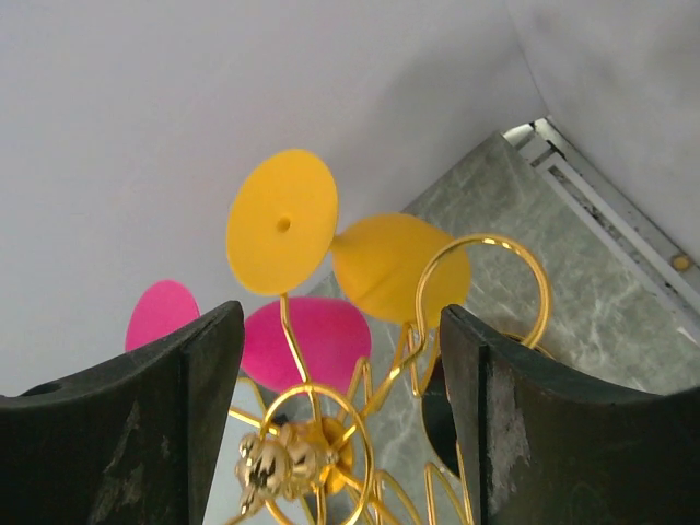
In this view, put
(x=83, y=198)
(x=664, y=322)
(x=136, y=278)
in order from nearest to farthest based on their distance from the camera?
(x=83, y=198)
(x=664, y=322)
(x=136, y=278)

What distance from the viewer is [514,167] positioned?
0.467 m

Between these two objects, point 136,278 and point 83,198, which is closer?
point 83,198

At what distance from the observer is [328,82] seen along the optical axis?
0.331 meters

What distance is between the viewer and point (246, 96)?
0.312 m

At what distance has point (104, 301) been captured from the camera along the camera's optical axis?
425 millimetres

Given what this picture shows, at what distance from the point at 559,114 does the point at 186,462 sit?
444 millimetres

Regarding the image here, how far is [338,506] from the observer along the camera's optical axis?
0.505 meters

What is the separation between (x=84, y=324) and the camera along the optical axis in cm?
43.9

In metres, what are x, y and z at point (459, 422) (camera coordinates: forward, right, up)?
(0.123, 0.029, -0.047)

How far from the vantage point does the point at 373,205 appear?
19.67 inches

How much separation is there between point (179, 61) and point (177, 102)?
1.21 inches

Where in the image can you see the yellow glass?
[399,269]

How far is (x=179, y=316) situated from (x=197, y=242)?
0.192m

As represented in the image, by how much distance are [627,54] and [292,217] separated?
19.0 centimetres

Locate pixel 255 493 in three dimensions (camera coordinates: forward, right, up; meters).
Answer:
(0.161, -0.039, -0.088)

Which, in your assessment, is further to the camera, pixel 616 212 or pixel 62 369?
pixel 62 369

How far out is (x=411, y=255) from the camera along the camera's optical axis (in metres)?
0.274
